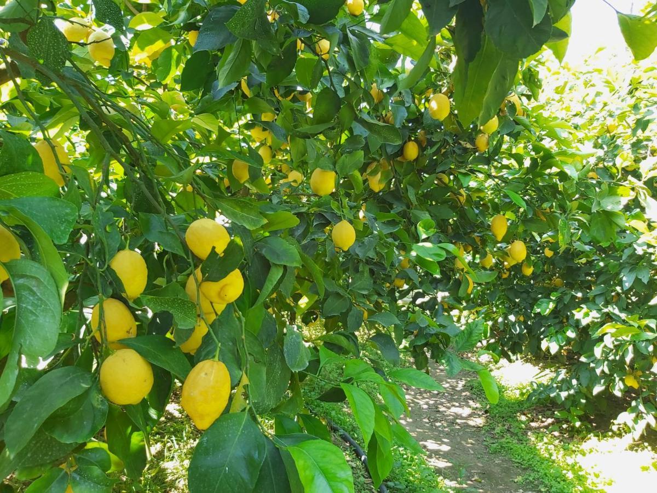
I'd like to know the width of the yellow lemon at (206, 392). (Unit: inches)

2.3 inches

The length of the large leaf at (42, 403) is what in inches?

4.4 inches

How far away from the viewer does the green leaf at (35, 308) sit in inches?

23.7 inches

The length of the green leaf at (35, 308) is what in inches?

3.7 inches

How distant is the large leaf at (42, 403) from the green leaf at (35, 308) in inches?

4.7 inches

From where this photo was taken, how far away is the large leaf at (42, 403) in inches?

25.7 inches

